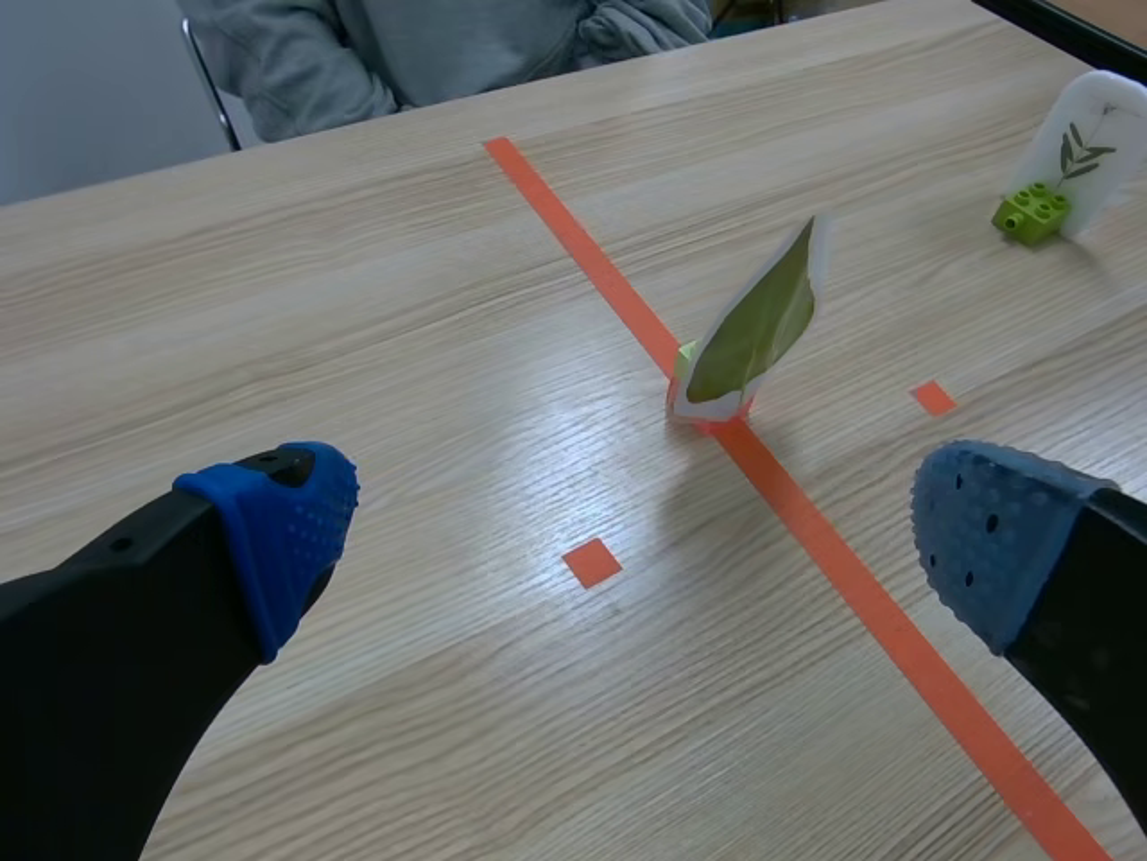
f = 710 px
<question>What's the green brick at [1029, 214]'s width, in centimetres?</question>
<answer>3.8 centimetres</answer>
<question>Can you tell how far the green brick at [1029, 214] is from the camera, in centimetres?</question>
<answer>43.4 centimetres</answer>
